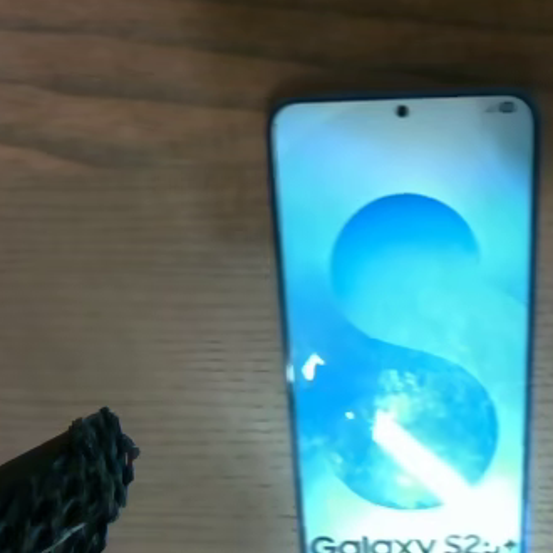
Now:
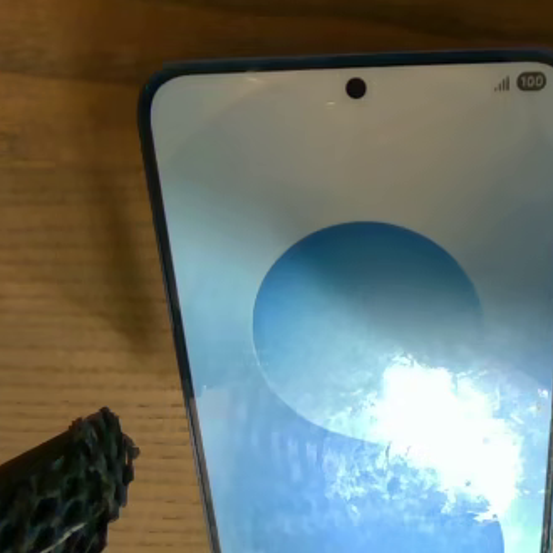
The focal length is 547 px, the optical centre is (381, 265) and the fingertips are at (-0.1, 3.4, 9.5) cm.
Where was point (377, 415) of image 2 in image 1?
[411, 327]
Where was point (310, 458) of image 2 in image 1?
[365, 362]
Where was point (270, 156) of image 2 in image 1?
[349, 153]
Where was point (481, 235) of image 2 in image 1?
[478, 203]
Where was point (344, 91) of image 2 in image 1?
[394, 113]
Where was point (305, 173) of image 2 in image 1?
[370, 163]
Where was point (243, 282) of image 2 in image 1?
[326, 235]
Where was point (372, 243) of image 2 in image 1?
[409, 207]
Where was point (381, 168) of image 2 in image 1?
[416, 160]
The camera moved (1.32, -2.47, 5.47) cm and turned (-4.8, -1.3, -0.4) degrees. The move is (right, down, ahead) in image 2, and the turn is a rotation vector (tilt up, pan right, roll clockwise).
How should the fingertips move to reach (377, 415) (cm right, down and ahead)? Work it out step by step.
Same point in image 1: (411, 327)
Lens distortion: small
Without the rotation = (411, 327) rotated by (4.8, 1.3, 0.4) degrees = (423, 281)
Shift in y = 281 - 415 = -134 px
Pixels from centre = 281 - 265 = 16 px
Depth = (focal length · move down - pixels from centre · move ahead) / shift = (547 · (-2.47) - 16 · 5.47) / (-134) = (-1351.09 - 87.52) / (-134) = -1438.61 / (-134) = 10.7 cm
Right of the camera = (x - centre x) · depth / focal length = (377 - 381) · 10.7 / 547 = -0.1 cm
Down from the camera = (y - centre y) · depth / focal length = (415 - 265) · 10.7 / 547 = 2.9 cm
Offset = (right, down, depth) - fingertips = (-0.1, 2.9, 10.7) - (-0.1, 3.4, 9.5) = (0.0, -0.5, 1.2) cm
Is that point where the fingertips would close? maybe
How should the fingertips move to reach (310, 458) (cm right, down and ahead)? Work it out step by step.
Same point in image 1: (365, 362)
Lens distortion: small
Without the rotation = (365, 362) rotated by (4.8, 1.3, 0.4) degrees = (377, 315)
Shift in y = 315 - 458 = -143 px
Pixels from centre = 315 - 265 = 50 px
Depth = (focal length · move down - pixels from centre · move ahead) / shift = (547 · (-2.47) - 50 · 5.47) / (-143) = (-1351.09 - 273.5) / (-143) = -1624.59 / (-143) = 11.4 cm
Right of the camera = (x - centre x) · depth / focal length = (310 - 381) · 11.4 / 547 = -1.5 cm
Down from the camera = (y - centre y) · depth / focal length = (458 - 265) · 11.4 / 547 = 4.0 cm
Offset = (right, down, depth) - fingertips = (-1.5, 4.0, 11.4) - (-0.1, 3.4, 9.5) = (-1.4, 0.6, 1.9) cm
Is that point where the fingertips would close? maybe
